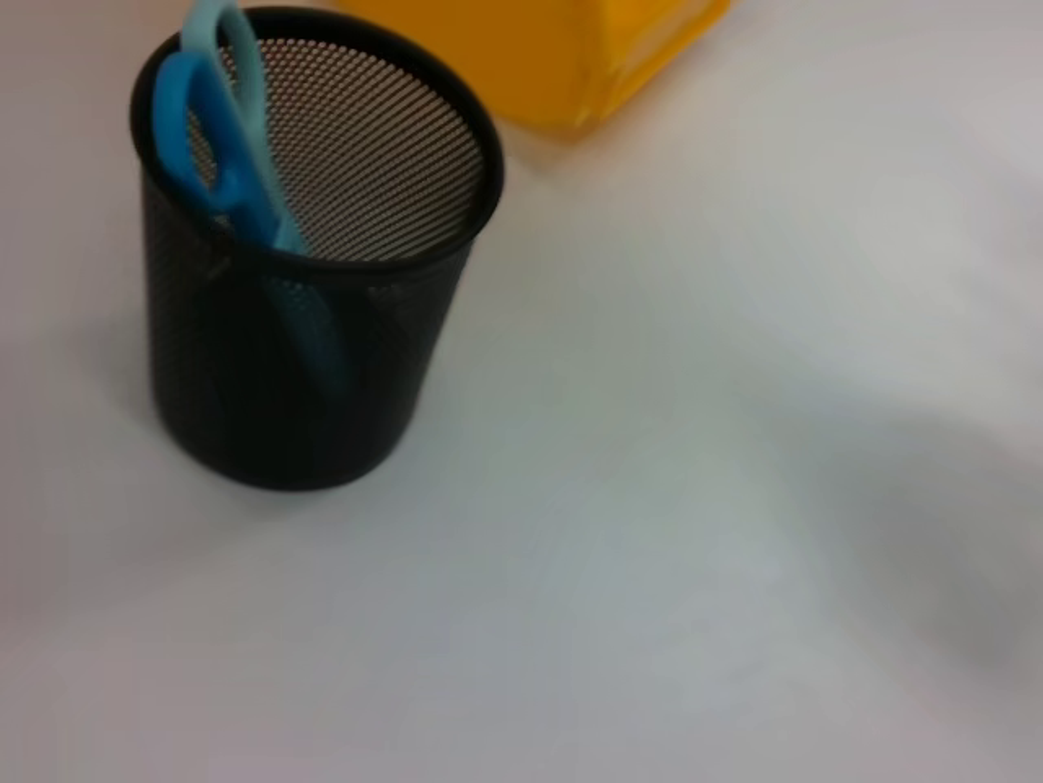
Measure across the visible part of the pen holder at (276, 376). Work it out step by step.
Actual span ≈ 8.1 cm
Opposite edges: (145, 260), (478, 233)
Span in the image = √((478 − 145)² + (260 − 233)²) = 334 px
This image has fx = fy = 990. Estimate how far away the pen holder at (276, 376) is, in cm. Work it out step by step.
Distance = focal length × actual span / span in the image = 990 × 8.1 / 334 = 24.0 cm
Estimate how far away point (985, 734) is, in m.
0.30
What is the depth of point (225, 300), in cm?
22.5
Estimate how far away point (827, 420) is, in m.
0.36
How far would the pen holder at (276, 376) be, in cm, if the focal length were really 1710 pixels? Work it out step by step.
Distance = focal length × actual span / span in the image = 1710 × 8.1 / 334 = 41.5 cm
